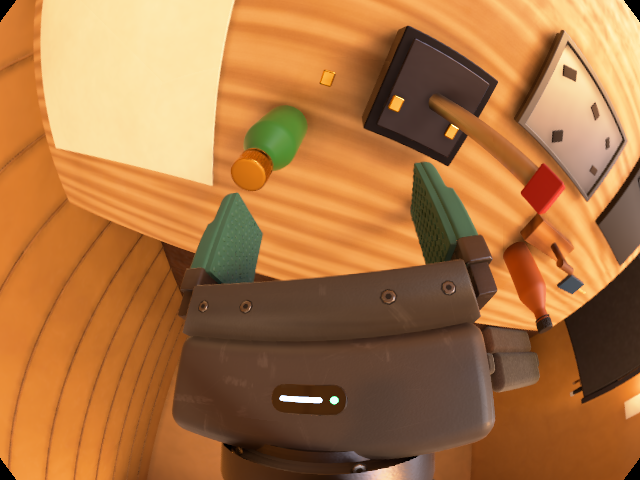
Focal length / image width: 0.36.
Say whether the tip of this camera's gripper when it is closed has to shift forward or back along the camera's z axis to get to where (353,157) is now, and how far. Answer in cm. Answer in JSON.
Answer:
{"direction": "forward", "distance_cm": 16.2}

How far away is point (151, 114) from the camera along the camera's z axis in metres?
0.254

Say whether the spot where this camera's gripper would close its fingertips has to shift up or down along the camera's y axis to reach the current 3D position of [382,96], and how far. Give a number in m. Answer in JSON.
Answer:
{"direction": "up", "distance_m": 0.117}

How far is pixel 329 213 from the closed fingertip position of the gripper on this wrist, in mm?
237

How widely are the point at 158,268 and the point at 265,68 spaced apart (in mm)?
2159

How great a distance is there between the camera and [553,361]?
6.300ft

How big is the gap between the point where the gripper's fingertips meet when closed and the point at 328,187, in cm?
20.9

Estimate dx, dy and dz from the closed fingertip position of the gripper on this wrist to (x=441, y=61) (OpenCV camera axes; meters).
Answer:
(0.108, -0.143, 0.021)

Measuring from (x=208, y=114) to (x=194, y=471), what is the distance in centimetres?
371.5

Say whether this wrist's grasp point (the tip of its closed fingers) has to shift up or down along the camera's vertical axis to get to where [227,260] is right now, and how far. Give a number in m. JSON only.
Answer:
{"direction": "down", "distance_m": 0.032}

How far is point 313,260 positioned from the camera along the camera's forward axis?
1.488ft

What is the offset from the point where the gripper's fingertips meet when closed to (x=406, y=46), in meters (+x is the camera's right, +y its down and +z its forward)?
(0.074, -0.154, 0.021)

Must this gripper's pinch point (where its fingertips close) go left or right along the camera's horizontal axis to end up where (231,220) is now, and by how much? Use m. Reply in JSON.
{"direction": "left", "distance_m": 0.050}

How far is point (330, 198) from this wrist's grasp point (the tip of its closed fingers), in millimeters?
219

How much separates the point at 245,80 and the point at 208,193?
0.665 feet

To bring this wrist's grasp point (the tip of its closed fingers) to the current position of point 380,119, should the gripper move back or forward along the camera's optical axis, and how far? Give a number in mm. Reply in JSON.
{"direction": "forward", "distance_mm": 76}

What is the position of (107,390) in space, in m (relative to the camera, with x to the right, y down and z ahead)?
(-1.647, 1.167, 0.987)

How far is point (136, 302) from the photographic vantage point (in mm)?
1464

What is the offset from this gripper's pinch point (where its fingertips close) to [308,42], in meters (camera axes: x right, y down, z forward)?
(-0.017, -0.195, 0.062)

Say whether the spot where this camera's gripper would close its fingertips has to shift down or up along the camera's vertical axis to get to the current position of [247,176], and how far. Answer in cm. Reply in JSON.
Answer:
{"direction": "up", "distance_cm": 3.0}
